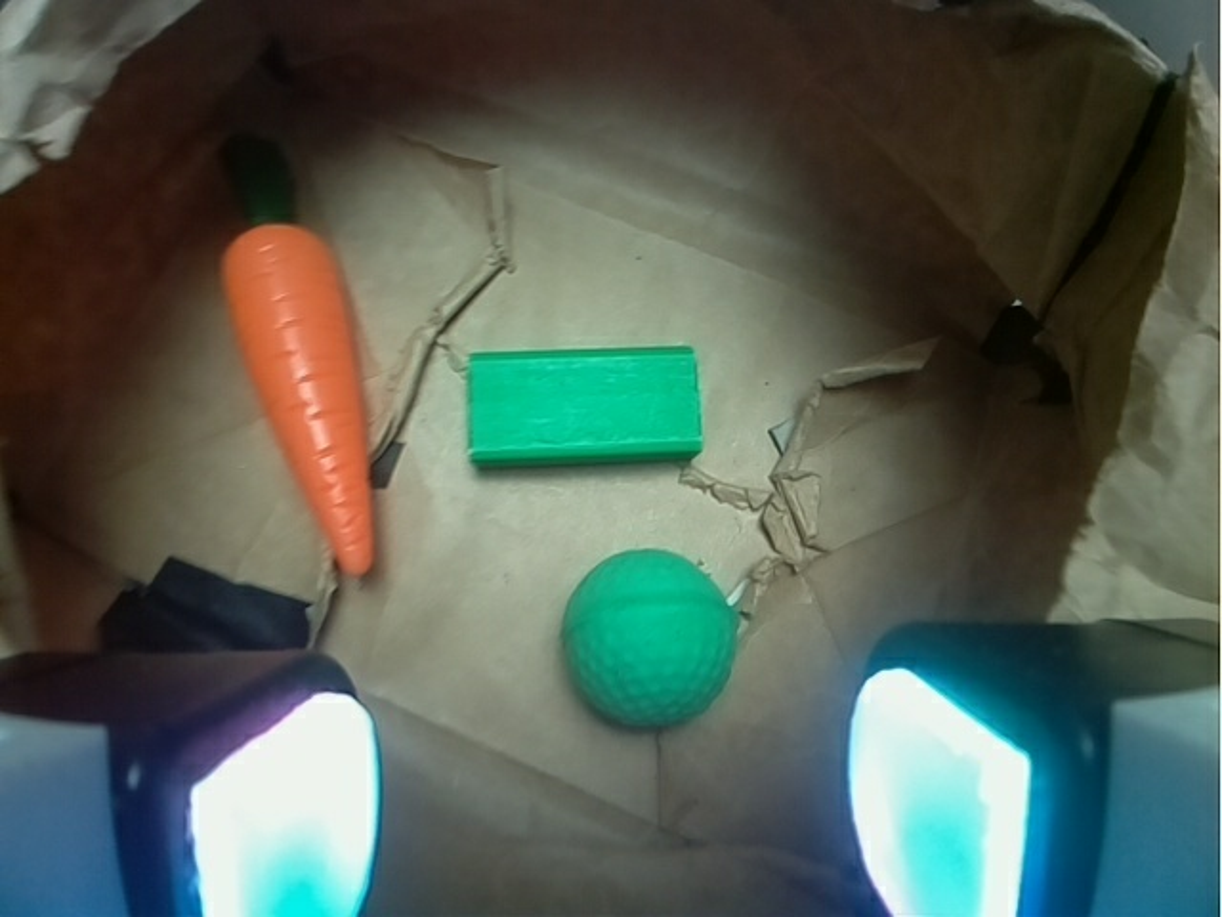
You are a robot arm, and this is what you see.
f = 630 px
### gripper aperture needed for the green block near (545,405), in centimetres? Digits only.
3.0

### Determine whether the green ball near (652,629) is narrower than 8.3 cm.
yes

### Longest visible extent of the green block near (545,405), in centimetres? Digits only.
6.0

